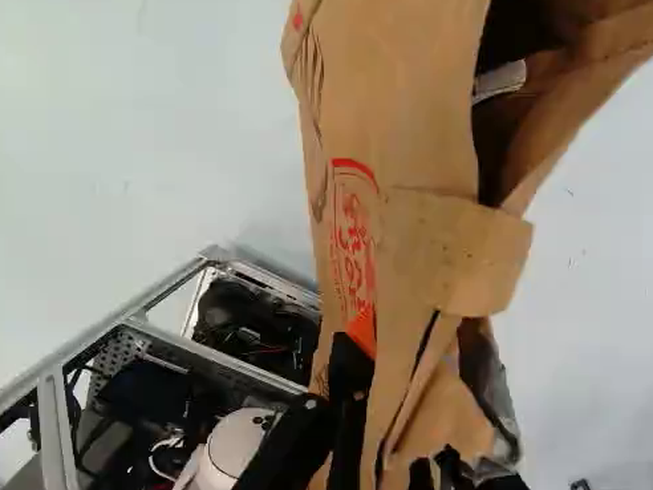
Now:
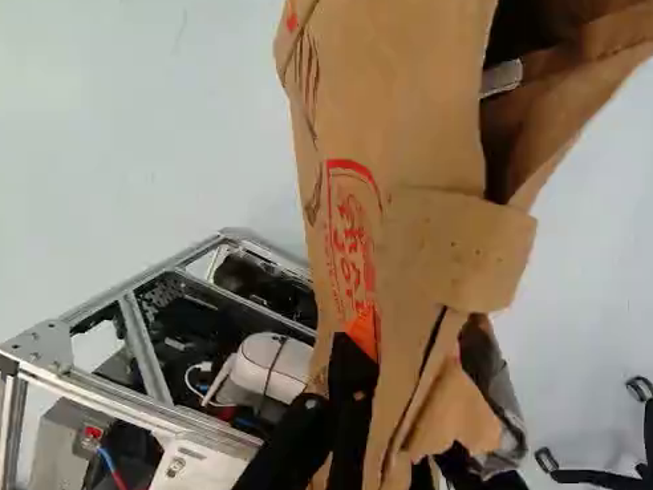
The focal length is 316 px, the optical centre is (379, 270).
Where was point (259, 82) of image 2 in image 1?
[244, 66]
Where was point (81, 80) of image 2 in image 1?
[35, 73]
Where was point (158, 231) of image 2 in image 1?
[138, 248]
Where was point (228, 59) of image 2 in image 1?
[205, 37]
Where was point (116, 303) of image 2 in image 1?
[33, 393]
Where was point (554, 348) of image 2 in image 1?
[601, 377]
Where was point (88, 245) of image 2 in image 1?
[62, 263]
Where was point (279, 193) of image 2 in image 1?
[274, 202]
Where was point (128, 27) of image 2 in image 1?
[82, 3]
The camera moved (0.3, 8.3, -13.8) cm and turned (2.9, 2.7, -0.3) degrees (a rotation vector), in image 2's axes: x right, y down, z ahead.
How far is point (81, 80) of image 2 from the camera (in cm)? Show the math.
Match in image 1: (35, 73)
Lens distortion: too large to triangulate
Depth ≈ 68.0 cm
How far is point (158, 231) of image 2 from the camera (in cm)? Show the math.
Match in image 1: (138, 248)
Lens distortion: small
Without the rotation = (138, 248) rotated by (-2.9, -2.7, 0.3) degrees = (114, 262)
Shift in x = 114 - 158 = -44 px
Pixels from centre = 114 - 379 = -265 px
Depth = (focal length · move right - pixels from centre · move ahead) / shift = (316 · 0.3 - (-265) · (-13.8)) / (-44) = (94.8 - 3657) / (-44) = -3562.2 / (-44) = 81.0 cm
